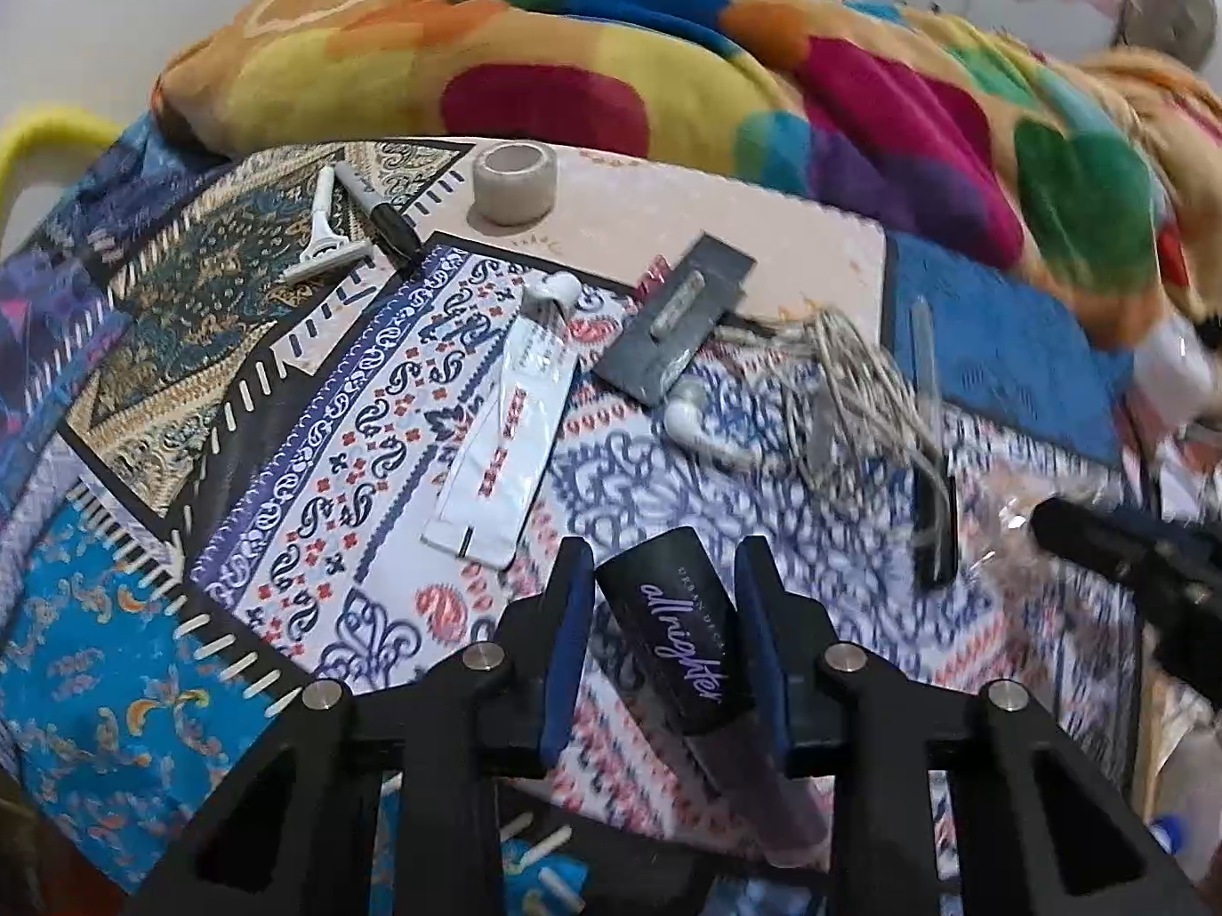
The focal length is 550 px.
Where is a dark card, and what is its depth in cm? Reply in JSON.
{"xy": [678, 329], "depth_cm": 18.1}
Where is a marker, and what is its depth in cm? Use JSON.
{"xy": [380, 206], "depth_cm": 20.1}
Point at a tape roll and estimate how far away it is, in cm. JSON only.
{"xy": [515, 184], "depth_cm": 20.0}
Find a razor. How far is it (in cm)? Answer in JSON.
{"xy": [322, 233], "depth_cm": 18.7}
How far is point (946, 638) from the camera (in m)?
0.138
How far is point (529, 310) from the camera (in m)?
0.183
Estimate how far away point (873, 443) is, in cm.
17.2
